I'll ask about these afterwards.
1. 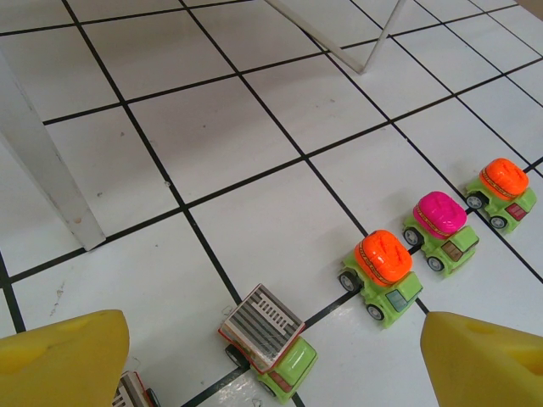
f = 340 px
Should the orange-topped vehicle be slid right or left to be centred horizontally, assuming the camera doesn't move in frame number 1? left
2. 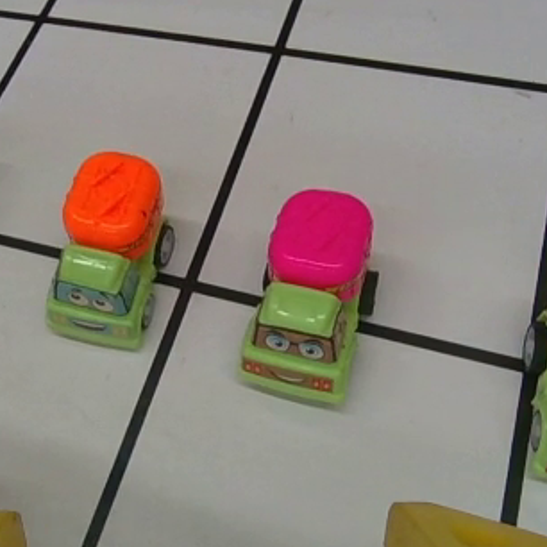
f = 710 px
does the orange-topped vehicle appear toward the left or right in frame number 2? left
